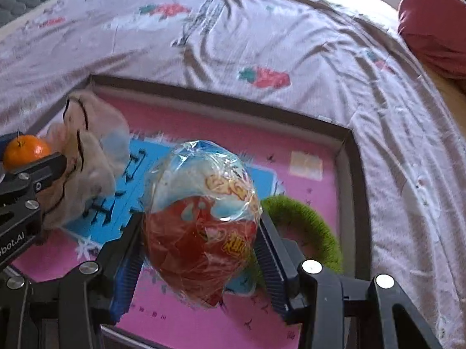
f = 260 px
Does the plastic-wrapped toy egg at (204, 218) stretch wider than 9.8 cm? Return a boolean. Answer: False
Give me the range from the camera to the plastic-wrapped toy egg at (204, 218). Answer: Close to 88 mm.
